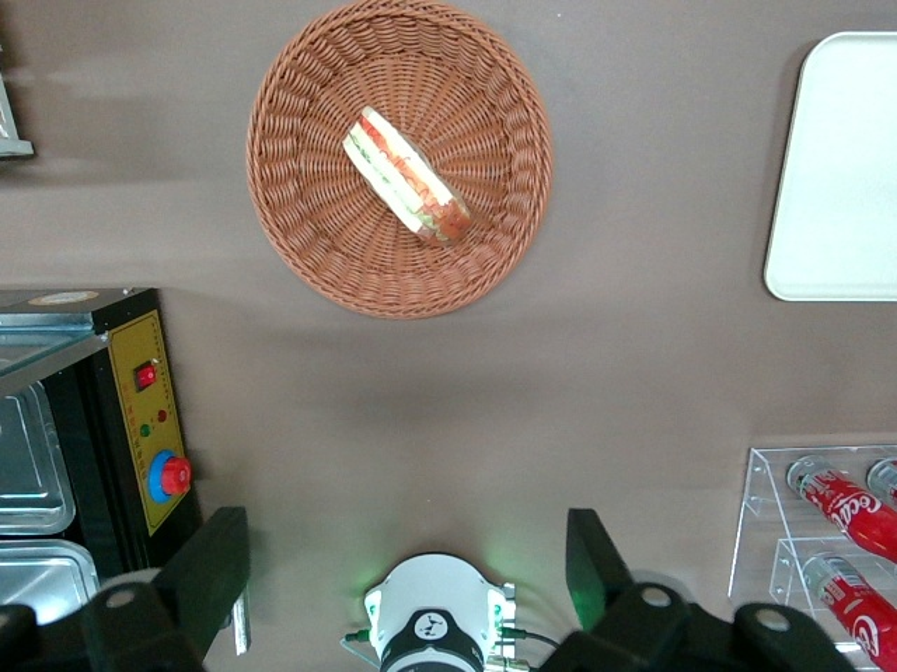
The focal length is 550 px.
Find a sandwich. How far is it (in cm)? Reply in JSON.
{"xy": [407, 175], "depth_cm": 47.9}
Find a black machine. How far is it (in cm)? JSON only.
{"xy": [119, 420], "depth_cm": 53.0}
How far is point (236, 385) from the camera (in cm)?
64.6
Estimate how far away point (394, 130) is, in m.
0.502
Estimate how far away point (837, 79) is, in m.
0.538
